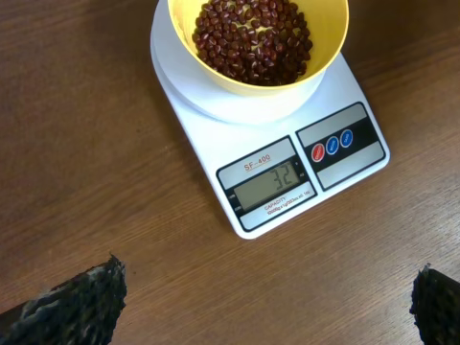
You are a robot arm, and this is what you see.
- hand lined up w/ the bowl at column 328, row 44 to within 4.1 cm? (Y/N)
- N
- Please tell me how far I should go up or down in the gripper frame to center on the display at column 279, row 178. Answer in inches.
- down: 1.8 in
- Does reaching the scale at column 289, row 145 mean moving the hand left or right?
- right
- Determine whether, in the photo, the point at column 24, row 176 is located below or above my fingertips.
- above
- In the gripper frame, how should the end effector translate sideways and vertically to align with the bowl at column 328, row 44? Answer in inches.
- right: 1.6 in, up: 2.2 in
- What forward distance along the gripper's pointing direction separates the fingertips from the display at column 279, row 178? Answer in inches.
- 6.2 in
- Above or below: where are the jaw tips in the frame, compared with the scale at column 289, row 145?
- below
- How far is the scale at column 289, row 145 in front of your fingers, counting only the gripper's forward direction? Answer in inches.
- 6.7 in
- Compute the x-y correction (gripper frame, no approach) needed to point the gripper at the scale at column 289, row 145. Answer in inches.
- right: 0.5 in, down: 0.8 in
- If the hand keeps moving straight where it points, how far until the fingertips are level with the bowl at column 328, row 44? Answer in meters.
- 0.173 m
